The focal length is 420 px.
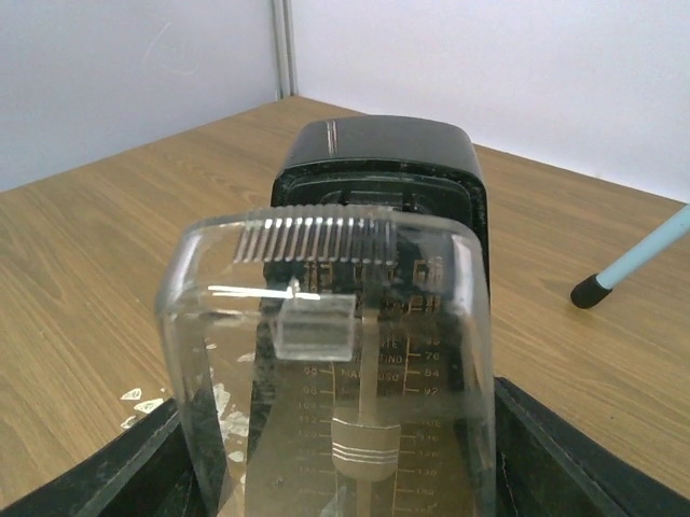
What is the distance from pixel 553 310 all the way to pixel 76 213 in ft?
1.539

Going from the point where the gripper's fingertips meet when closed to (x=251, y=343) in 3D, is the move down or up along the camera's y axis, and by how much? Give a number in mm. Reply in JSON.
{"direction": "up", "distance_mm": 21}

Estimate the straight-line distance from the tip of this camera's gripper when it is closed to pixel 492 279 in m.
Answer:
0.282

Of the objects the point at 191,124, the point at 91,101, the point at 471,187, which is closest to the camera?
the point at 471,187

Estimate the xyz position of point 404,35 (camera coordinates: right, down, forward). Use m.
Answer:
(0.084, -0.325, 0.603)

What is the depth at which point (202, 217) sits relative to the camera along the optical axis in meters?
0.433

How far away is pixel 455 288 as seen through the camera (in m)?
0.060

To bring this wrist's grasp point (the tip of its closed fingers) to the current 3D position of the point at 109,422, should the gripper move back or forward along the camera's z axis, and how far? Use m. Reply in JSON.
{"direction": "forward", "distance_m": 0.154}

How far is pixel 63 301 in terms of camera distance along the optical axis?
33.5cm

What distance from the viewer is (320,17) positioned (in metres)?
0.683

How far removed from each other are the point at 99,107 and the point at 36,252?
0.900ft

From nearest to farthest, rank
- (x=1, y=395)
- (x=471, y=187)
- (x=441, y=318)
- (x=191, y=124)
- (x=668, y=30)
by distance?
(x=441, y=318), (x=471, y=187), (x=1, y=395), (x=668, y=30), (x=191, y=124)

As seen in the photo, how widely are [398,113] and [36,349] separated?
1.862 feet

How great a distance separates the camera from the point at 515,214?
16.97 inches

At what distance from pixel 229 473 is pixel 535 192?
0.471 metres

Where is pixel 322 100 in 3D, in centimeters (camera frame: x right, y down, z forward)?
(-4.3, -29.1, 76.6)

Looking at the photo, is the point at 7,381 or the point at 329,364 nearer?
the point at 329,364

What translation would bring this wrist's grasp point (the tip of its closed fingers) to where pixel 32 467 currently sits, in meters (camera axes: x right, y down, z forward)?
(-0.172, 0.081, 0.133)

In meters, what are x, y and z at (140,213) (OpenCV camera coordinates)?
(-0.216, -0.049, 0.440)

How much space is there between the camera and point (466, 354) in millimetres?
63

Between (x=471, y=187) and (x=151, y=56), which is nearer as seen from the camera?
(x=471, y=187)

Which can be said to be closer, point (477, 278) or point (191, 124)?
point (477, 278)

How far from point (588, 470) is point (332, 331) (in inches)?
1.54

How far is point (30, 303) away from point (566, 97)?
0.594m

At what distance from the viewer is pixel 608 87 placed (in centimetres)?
47.4

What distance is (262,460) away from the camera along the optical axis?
71 millimetres

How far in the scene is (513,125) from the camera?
563 millimetres
